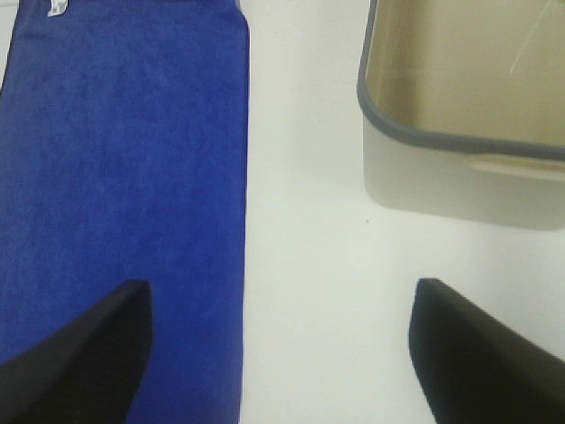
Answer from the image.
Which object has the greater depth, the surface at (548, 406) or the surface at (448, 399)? The surface at (448, 399).
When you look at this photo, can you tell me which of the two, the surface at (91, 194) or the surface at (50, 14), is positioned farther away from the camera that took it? The surface at (50, 14).
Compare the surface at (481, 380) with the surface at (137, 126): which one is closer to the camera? The surface at (481, 380).
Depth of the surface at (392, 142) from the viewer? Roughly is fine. 12 inches.
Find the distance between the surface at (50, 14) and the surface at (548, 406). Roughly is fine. 29 inches.
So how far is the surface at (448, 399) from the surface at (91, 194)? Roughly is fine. 20 inches.
